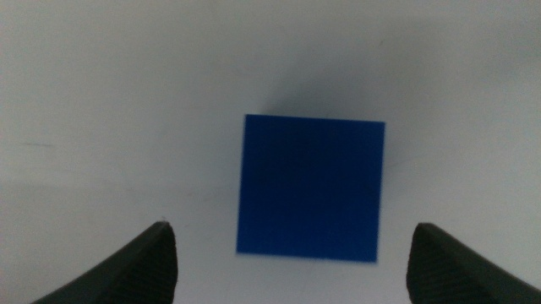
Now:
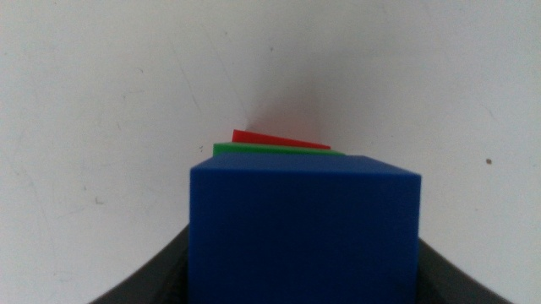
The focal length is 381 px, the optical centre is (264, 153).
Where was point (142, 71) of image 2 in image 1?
out of view
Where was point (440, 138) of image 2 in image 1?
out of view
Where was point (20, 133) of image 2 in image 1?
out of view
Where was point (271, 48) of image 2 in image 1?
out of view
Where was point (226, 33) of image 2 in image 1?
out of view
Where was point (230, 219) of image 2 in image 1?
moved
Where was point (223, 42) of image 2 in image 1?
out of view
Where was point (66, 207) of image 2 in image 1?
out of view
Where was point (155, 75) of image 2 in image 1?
out of view
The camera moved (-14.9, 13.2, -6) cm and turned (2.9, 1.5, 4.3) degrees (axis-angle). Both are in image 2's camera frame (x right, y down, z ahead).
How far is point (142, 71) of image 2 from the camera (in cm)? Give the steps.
In image 1: out of view, so can't triangulate
Depth ≈ 24.2 cm
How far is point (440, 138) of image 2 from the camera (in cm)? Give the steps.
In image 1: out of view, so can't triangulate
Depth ≈ 24.3 cm
